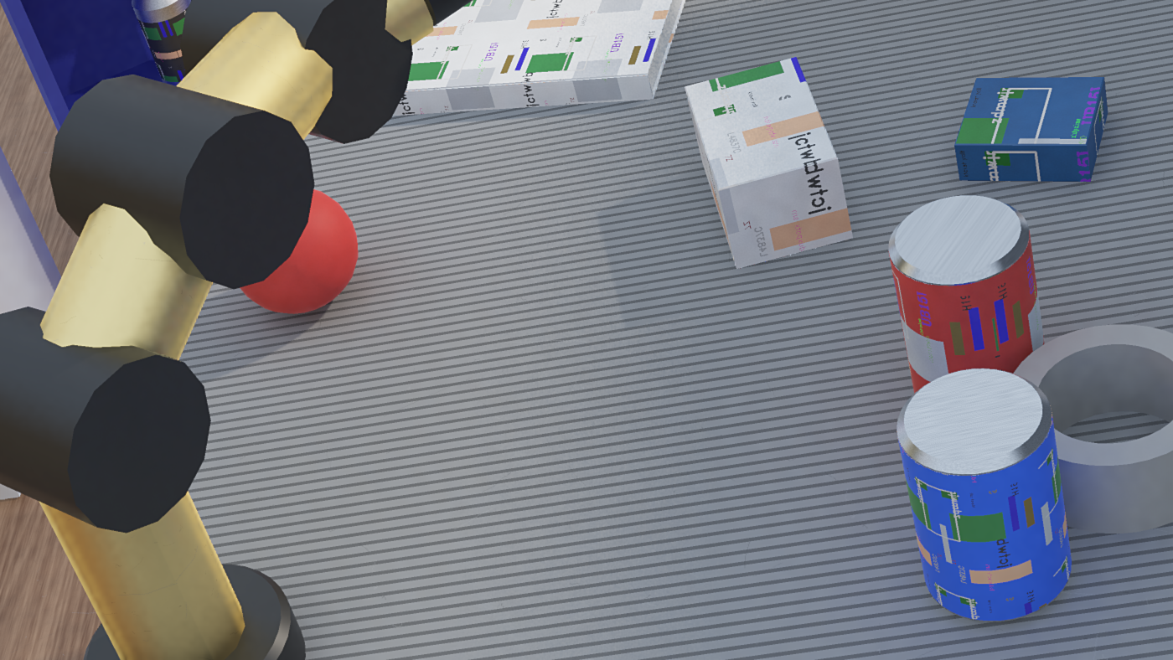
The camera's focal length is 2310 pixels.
Compared to the can @ [985, 494], how much farther from the lens is the box @ [1032, 129]?
1.0ft.
Determine whether pixel [507, 91] is positioned at a distance of less than 8ft from the camera.
Yes.
Estimate how far from the lens pixel [943, 71] is.
5.0ft.
What distance separates pixel [695, 355] from the camera?
4.5ft.
